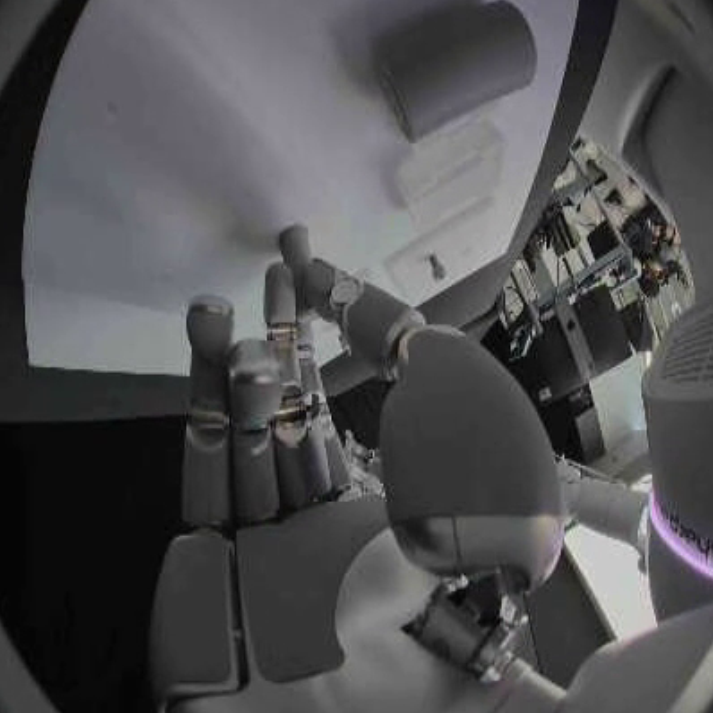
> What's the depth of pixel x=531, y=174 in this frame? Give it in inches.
Approx. 6.3 in
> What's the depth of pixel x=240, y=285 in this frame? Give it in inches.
Approx. 6.3 in
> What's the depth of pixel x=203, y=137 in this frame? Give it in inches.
Approx. 2.8 in
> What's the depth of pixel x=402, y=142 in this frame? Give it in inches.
Approx. 4.3 in
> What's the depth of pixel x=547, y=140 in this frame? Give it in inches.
Approx. 5.1 in
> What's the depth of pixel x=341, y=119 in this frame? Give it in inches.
Approx. 3.5 in
